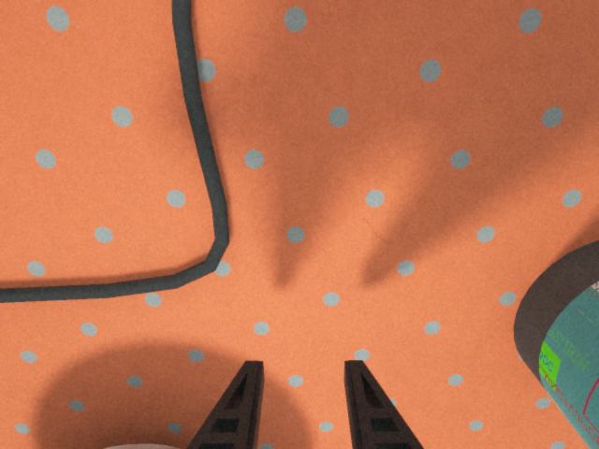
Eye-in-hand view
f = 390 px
| farthest of point (444, 36) and point (512, 385) | point (512, 385) |
| depth to point (516, 291) | 4.9 inches |
| lens-to-point (543, 115) distance | 4.1 inches |
| point (358, 72) depth estimate | 3.9 inches |
| point (509, 97) depth estimate | 4.0 inches |
| point (424, 112) distance from lens | 4.1 inches |
